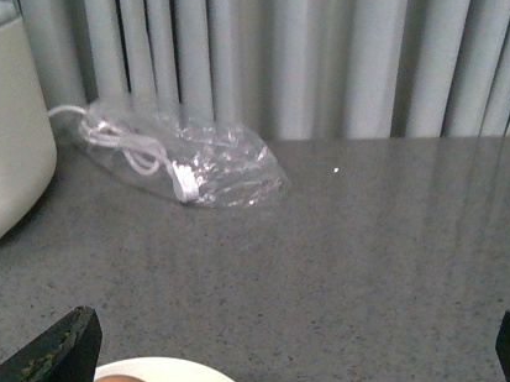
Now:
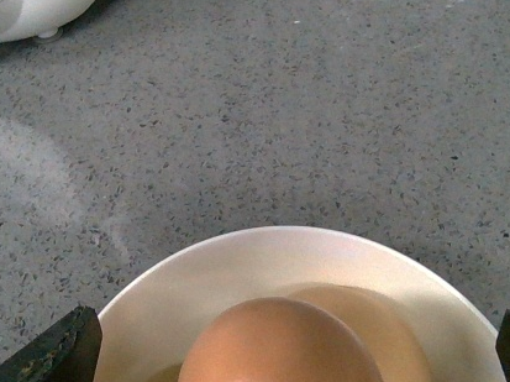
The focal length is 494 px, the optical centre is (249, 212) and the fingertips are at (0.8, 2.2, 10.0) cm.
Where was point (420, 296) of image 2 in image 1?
out of view
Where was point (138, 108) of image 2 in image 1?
[40, 304]
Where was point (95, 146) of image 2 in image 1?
[5, 334]
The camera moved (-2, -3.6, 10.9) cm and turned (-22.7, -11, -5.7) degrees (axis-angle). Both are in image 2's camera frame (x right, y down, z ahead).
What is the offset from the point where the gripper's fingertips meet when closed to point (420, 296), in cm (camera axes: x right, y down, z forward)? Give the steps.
Match in image 1: out of view, so can't triangulate
Depth: about 13.1 cm
Right of the camera = (x - centre x) * depth / focal length = (420 - 249) * 13.1 / 494 = 4.5 cm
Down from the camera = (y - centre y) * depth / focal length = (296 - 212) * 13.1 / 494 = 2.2 cm
From the fingertips = (right, down, depth) - fingertips = (4.5, 2.2, 13.1) - (0.8, 2.2, 10.0) = (3.7, 0.0, 3.1) cm
Between the fingers? no
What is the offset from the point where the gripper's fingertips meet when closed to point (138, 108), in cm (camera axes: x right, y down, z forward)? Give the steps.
Match in image 1: (40, 304)
Lens distortion: small
With the camera's turn undone = (40, 304) rotated by (22.7, 11, 5.7) degrees = (146, 90)
Shift in y = 90 - 108 = -18 px
Pixels from centre = 90 - 212 = -122 px
Depth = (focal length * move down - pixels from centre * move ahead) / shift = (494 * (-3.6) - (-122) * 10.9) / (-18) = (-1778.4 - (-1329.8)) / (-18) = -448.6 / (-18) = 24.9 cm
Right of the camera = (x - centre x) * depth / focal length = (138 - 249) * 24.9 / 494 = -5.6 cm
Down from the camera = (y - centre y) * depth / focal length = (108 - 212) * 24.9 / 494 = -5.2 cm
From the fingertips = (right, down, depth) - fingertips = (-5.6, -5.2, 24.9) - (0.8, 2.2, 10.0) = (-6.4, -7.4, 14.9) cm
Between the fingers? no
